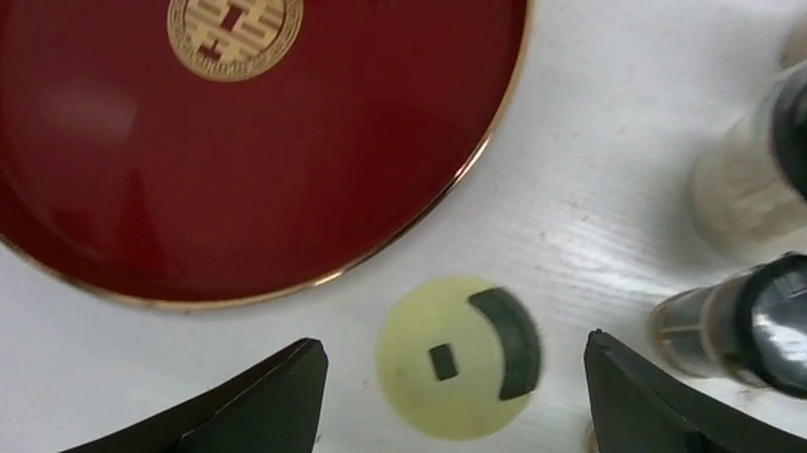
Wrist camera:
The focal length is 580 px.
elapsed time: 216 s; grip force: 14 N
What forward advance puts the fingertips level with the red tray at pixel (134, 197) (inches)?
about 5.1 in
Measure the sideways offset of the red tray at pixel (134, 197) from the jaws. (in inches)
left 6.3 in
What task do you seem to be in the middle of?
Reaching for a round yellowish object
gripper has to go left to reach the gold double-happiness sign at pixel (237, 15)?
yes
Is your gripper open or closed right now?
My gripper is open, with a gap between its two black fingers.
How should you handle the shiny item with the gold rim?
Hold it by the rim, keeping it level
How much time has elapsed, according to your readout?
The elapsed time is 216 seconds.
